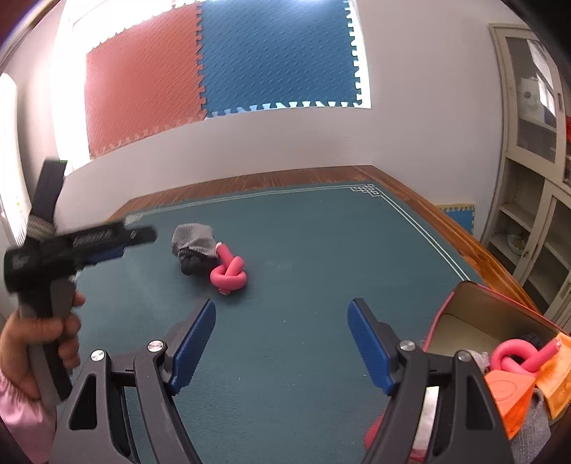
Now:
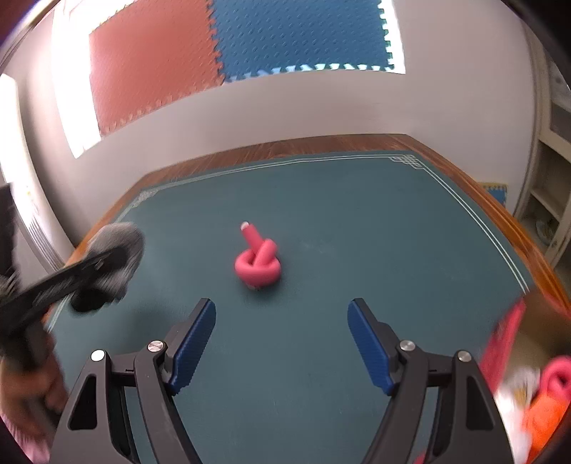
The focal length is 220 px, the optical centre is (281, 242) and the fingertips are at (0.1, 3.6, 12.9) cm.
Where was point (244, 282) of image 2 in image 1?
[218, 289]
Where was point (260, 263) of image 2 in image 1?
[230, 274]
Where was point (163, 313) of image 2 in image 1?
[147, 318]
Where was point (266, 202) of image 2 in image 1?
[237, 228]
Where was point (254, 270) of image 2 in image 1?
[226, 279]
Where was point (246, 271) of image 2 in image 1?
[220, 280]
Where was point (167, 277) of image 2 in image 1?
[151, 289]
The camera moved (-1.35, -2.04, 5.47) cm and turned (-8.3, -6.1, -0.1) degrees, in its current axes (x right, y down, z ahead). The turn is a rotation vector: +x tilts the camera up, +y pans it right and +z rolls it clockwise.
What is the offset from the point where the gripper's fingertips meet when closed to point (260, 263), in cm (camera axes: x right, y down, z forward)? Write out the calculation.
Same point in image 1: (230, 274)
Lens distortion: small
With the camera's turn undone = (230, 274) rotated by (8.3, 6.1, 0.1) degrees = (255, 242)
Disparity in y = 242 − 263 = -21 px
Pixels from centre = 242 − 242 = 0 px
Depth = (focal length × move down − pixels from centre × move ahead) / disparity = (220 × (-2.04) − 0 × 5.47) / (-21) = (-448.8 − 0) / (-21) = -448.8 / (-21) = 21.4 cm
Right of the camera = (x − centre x) × depth / focal length = (260 − 281) × 21.4 / 220 = -2.0 cm
Down from the camera = (y − centre y) × depth / focal length = (263 − 242) × 21.4 / 220 = 2.0 cm
From the fingertips = (right, down, depth) − fingertips = (-2.0, 2.0, 21.4) − (0.1, 3.6, 12.9) = (-2.1, -1.6, 8.5) cm
Would closing now pinch that exact spot? no
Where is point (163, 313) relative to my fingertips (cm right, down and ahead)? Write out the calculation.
Same point in image 1: (147, 318)
Lens distortion: too large to triangulate
Depth ≈ 20.9 cm
Right of the camera ≈ -13.0 cm
Down from the camera ≈ 7.8 cm
From the fingertips = (right, down, depth) − fingertips = (-13.0, 7.8, 20.9) − (0.1, 3.6, 12.9) = (-13.1, 4.2, 8.0) cm
Would closing now pinch that exact spot? no
